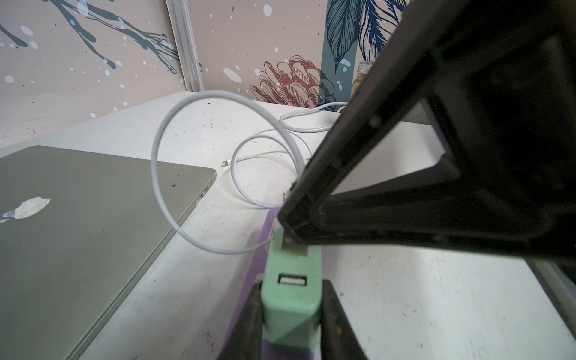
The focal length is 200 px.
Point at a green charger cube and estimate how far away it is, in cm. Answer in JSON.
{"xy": [291, 295], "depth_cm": 7.7}
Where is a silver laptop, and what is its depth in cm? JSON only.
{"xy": [79, 251], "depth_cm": 16.4}
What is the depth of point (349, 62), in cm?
50.9
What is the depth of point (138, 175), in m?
0.248
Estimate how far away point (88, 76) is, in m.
0.447
